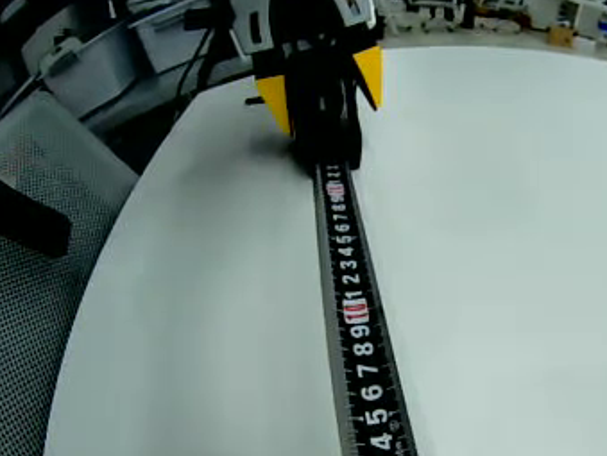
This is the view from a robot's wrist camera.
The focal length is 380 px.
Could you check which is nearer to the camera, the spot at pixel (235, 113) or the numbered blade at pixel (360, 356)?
The numbered blade at pixel (360, 356) is nearer.
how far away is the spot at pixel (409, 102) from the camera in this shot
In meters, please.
That's 0.342 meters.
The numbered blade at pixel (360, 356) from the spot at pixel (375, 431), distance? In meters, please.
Just about 0.034 meters.
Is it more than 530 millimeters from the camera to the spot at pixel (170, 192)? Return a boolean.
false
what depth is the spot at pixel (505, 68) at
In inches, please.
Somewhere near 15.8 inches.
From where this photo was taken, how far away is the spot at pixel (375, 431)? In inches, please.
Roughly 4.6 inches.
